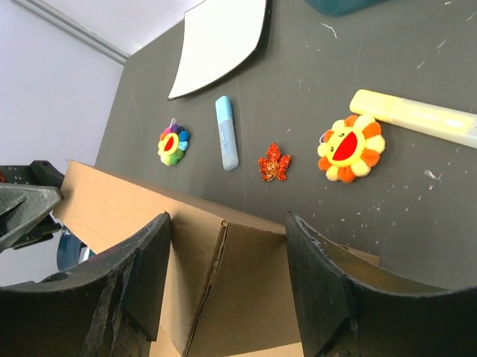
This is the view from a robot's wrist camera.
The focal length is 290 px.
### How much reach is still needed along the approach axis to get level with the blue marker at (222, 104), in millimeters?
The blue marker at (222, 104) is 280 millimeters ahead.

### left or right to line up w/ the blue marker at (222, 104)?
Left, as far as I can tell.

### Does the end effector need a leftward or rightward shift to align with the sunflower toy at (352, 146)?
Right, that's it.

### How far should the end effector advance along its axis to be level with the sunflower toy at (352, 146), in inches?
4.5 inches forward.

